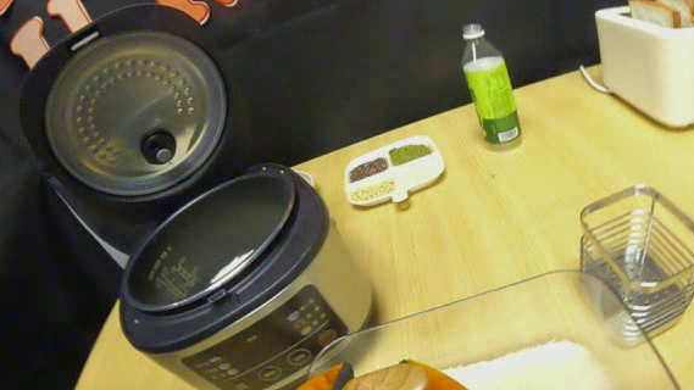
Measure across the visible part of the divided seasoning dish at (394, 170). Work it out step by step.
Real size ~ 16.5 cm
Edges: (345, 194), (440, 155)
Size in the image = sqrt((440 - 345)**2 + (194 - 155)**2) = 103 px
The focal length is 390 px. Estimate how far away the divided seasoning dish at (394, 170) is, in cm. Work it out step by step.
Depth = focal length * real size / size in the image = 390 * 16.5 / 103 = 62.5 cm
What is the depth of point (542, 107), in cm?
65.4
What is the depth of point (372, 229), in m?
0.526
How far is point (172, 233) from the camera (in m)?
0.418
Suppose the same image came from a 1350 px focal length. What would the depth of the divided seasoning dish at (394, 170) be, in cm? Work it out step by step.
Depth = focal length * real size / size in the image = 1350 * 16.5 / 103 = 216.3 cm
